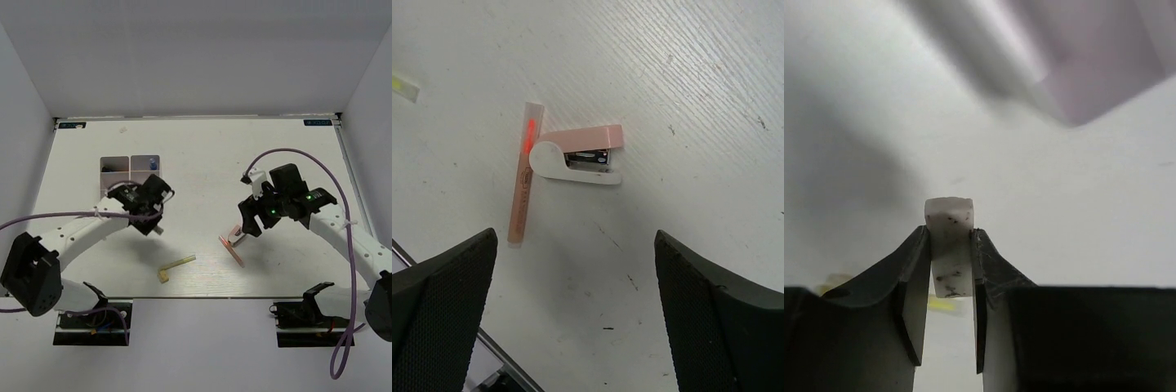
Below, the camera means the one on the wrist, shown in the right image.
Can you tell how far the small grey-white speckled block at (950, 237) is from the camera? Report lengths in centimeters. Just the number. 14.5
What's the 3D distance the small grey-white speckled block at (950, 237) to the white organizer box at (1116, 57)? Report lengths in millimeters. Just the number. 172
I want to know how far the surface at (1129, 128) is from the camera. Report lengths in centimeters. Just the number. 25.2
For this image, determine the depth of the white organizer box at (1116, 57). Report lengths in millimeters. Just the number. 221
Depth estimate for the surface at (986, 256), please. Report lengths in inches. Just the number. 4.2
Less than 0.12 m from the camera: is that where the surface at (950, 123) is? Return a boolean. false
